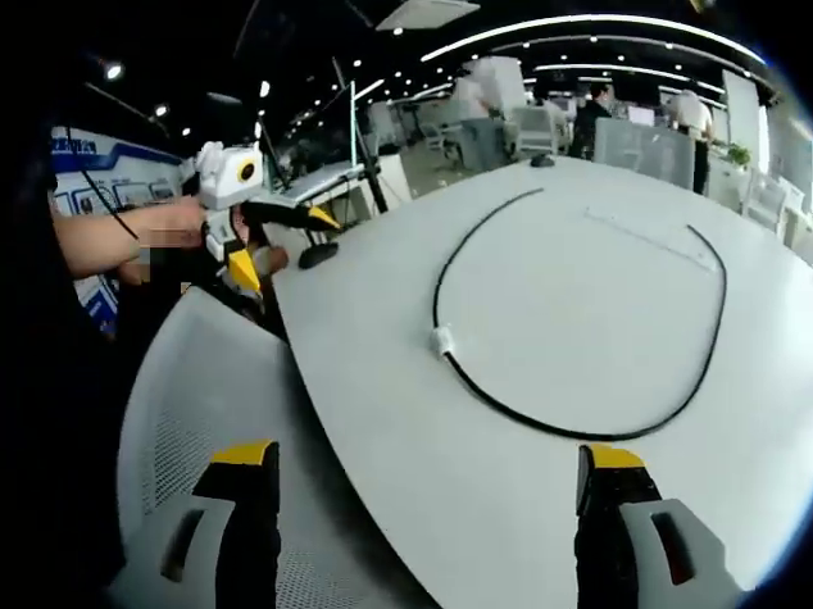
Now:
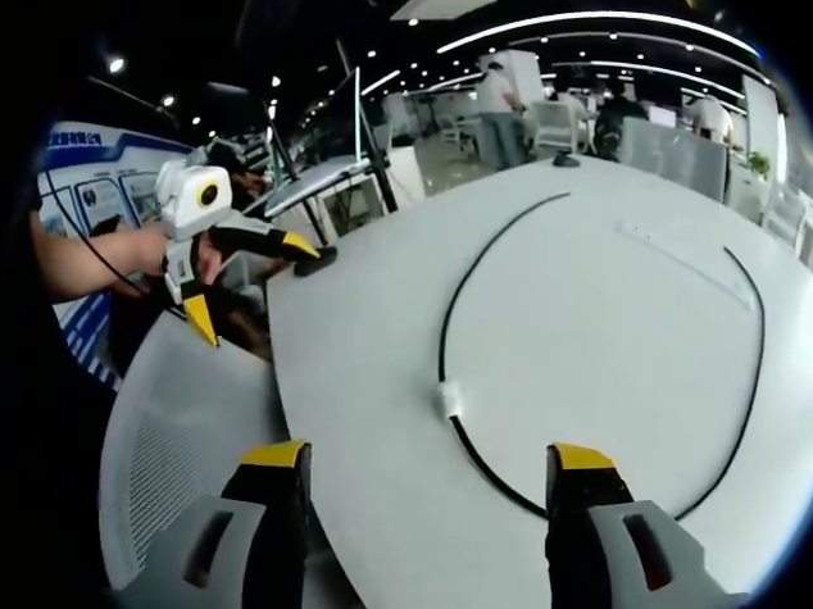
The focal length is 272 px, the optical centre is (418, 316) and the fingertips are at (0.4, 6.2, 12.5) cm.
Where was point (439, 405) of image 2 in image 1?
[435, 346]
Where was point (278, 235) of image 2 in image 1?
[304, 209]
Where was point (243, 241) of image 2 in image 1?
[272, 213]
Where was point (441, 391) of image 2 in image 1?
[436, 334]
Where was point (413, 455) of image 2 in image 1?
[415, 385]
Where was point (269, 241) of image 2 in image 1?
[296, 214]
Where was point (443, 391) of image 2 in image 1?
[437, 334]
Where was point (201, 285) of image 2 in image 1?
[242, 244]
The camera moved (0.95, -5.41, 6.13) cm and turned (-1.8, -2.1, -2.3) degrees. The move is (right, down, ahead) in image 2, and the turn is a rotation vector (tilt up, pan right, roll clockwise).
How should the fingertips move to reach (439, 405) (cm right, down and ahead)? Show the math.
In image 1: (435, 346)
Lens distortion: small
With the camera's turn undone = (435, 346) rotated by (1.8, 2.1, 2.3) degrees = (444, 338)
Parallax in y = 338 - 405 = -67 px
Pixels from centre = 338 - 316 = 22 px
Depth = (focal length * move down - pixels from centre * move ahead) / parallax = (272 * (-5.41) - 22 * 6.13) / (-67) = (-1471.52 - 134.86) / (-67) = -1606.38 / (-67) = 24.0 cm
Right of the camera: about 1.9 cm
Down from the camera: about 8.2 cm
From the fingertips = (right, down, depth) - fingertips = (1.9, 8.2, 24.0) - (0.4, 6.2, 12.5) = (1.5, 2.0, 11.5) cm
Would the fingertips close on that exact spot? no
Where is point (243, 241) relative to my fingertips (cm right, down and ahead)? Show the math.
In image 1: (272, 213)
Lens distortion: too large to triangulate
Depth: about 24.2 cm
Right of the camera: about -19.1 cm
Down from the camera: about -8.2 cm
From the fingertips = (right, down, depth) - fingertips = (-19.1, -8.2, 24.2) - (0.4, 6.2, 12.5) = (-19.5, -14.4, 11.7) cm
Would the fingertips close on that exact spot? no
